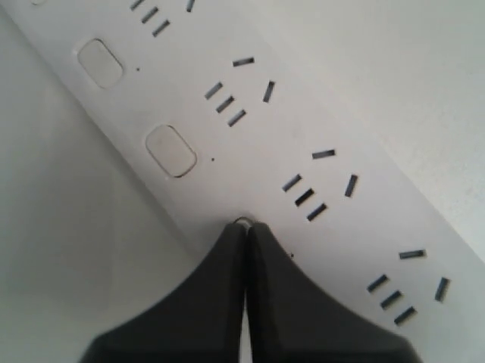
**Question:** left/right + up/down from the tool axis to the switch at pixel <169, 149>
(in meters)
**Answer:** You'd go 0.026 meters left and 0.034 meters up.

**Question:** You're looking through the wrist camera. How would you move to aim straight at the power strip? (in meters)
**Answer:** 0.021 meters left and 0.058 meters up, roughly.

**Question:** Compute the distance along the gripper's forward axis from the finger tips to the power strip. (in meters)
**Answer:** About 0.031 meters along the axis.

